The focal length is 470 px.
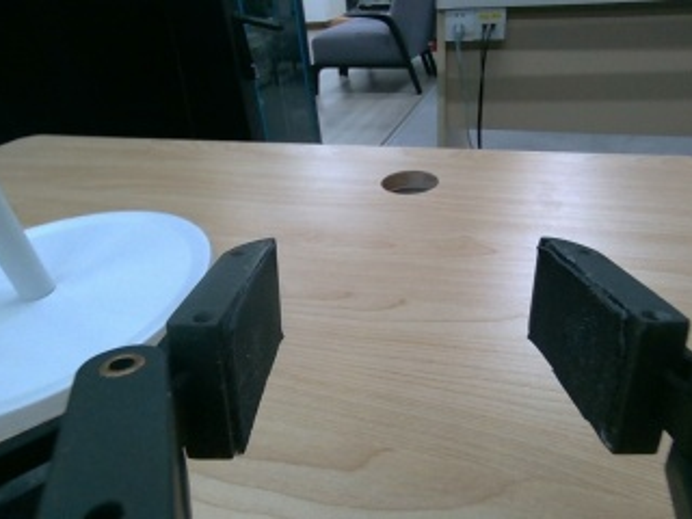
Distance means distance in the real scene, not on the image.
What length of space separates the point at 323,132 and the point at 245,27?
1.208 metres

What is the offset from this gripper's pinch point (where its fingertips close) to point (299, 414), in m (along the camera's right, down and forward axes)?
(-0.037, 0.062, 0.099)

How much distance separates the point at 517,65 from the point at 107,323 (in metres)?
1.410

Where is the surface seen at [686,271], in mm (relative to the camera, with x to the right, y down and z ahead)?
(202, 7, 263)

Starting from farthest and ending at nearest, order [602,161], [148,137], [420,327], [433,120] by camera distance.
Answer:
[433,120], [148,137], [602,161], [420,327]

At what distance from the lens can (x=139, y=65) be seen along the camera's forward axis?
1396 mm

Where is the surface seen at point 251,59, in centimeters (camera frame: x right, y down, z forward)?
(-30.7, -66.0, 157.0)

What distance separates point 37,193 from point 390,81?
138.72 inches

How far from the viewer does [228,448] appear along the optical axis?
3.00 inches

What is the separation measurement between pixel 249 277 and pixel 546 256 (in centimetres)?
5.9

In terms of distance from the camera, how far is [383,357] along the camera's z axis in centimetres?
23.3

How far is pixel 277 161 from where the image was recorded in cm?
48.0

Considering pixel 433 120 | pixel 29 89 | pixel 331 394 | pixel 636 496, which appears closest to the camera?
pixel 636 496

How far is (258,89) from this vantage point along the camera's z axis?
167.3 centimetres

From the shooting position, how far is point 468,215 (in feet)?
1.137

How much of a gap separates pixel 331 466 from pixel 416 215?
21.3 cm

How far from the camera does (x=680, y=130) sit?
130.0cm

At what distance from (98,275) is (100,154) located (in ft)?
0.983

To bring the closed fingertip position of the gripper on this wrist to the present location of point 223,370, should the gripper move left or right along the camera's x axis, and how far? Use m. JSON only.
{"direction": "left", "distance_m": 0.035}

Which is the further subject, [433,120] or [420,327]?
[433,120]

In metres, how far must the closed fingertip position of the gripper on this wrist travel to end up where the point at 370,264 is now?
0.193

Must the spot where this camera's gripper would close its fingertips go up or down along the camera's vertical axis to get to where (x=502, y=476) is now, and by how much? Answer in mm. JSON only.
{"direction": "down", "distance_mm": 76}

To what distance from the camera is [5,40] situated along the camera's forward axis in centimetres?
124.7

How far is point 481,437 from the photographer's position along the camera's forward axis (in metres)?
0.189

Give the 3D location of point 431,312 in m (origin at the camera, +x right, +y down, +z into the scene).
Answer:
(0.048, 0.029, 0.258)

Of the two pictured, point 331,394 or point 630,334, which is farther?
point 331,394

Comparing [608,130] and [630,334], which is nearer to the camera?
[630,334]
